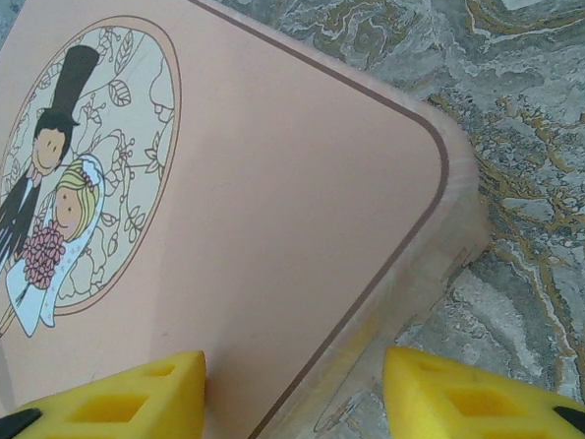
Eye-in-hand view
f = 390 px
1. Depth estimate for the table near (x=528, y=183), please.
Approximately 0.141m
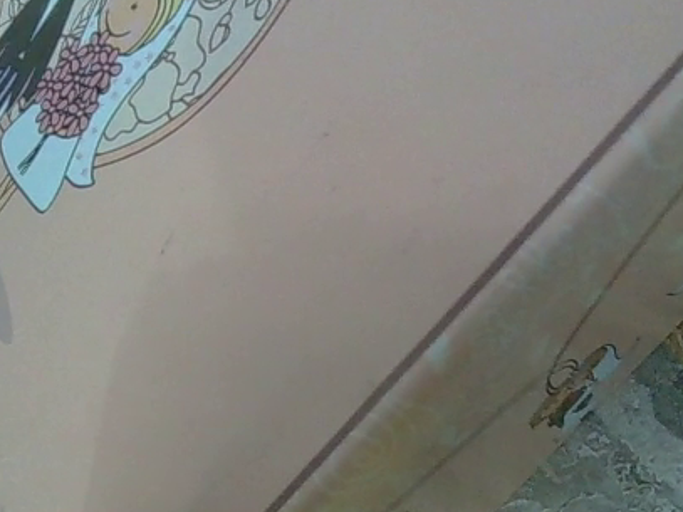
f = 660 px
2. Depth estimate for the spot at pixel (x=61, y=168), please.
Approximately 0.142m
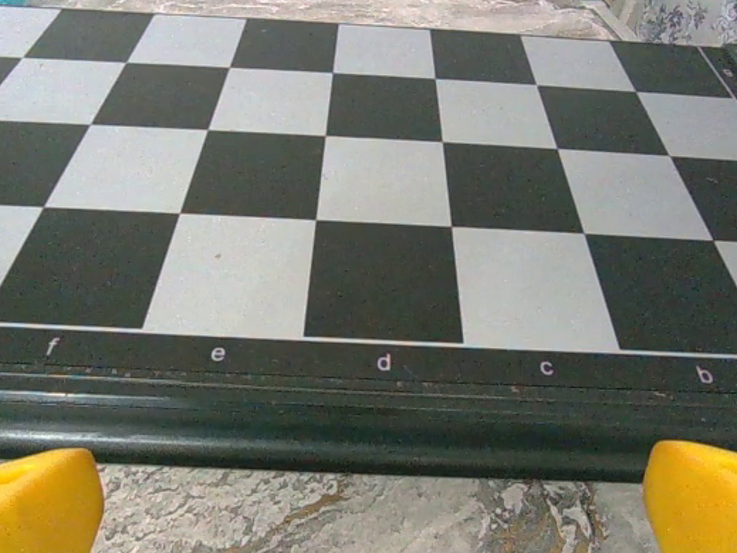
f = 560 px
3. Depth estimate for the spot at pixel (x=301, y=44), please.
Approximately 0.226m
